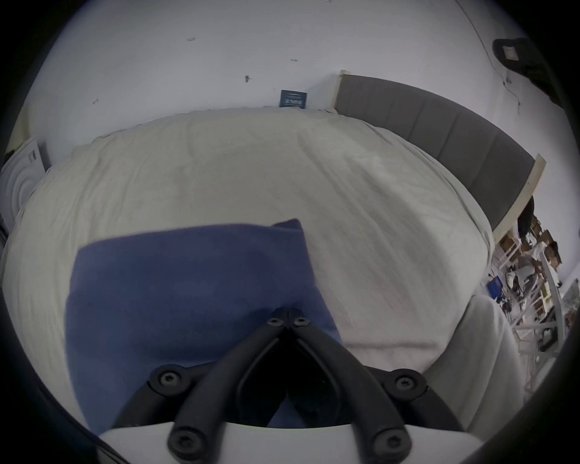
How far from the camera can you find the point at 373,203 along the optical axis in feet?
0.822

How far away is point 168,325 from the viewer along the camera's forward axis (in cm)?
9.4

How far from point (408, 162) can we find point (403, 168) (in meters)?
0.084

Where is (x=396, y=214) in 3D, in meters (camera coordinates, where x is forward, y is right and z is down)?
(0.243, 0.171, -0.030)

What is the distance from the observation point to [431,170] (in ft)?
1.425

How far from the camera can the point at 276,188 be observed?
0.234 m

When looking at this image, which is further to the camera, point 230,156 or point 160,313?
point 230,156

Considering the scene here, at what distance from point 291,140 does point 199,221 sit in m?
0.295

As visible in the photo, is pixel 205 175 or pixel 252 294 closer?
pixel 252 294

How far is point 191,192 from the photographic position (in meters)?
0.202

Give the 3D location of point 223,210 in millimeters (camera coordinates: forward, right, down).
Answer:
(191, -78, -27)

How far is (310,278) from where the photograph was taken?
0.143 metres

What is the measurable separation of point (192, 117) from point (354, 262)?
777mm

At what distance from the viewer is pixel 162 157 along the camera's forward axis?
0.836 ft

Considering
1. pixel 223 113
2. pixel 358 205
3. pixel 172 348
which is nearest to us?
pixel 172 348

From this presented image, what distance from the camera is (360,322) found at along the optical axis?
0.130 metres

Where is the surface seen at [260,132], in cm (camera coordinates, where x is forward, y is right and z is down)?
(37.8, -7.3, -24.9)

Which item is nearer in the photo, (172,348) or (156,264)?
(172,348)

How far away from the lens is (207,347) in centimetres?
9.5

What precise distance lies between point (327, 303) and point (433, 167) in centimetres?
61.8

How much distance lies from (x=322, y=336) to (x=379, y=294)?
0.108 metres

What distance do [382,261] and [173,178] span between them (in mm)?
309

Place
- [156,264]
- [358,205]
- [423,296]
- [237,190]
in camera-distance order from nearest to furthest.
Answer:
1. [156,264]
2. [423,296]
3. [237,190]
4. [358,205]
